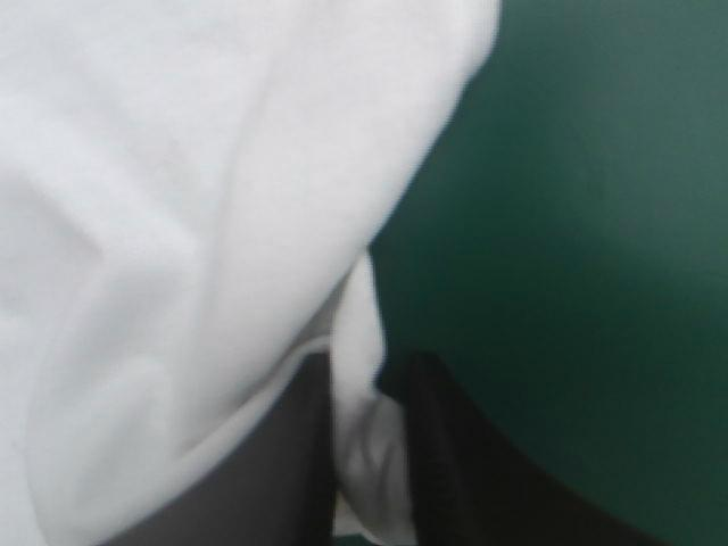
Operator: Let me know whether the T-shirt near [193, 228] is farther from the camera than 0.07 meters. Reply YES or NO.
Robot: YES.
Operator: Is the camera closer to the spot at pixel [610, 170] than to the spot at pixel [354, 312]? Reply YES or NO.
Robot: YES.
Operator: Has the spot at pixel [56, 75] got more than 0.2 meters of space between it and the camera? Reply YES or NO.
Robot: NO.
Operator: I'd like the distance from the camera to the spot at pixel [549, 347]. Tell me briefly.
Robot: Looking through the camera, the spot at pixel [549, 347] is about 0.109 meters away.
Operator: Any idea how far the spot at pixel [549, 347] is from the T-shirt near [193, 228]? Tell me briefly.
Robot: The straight-line distance between the spot at pixel [549, 347] and the T-shirt near [193, 228] is 0.079 meters.
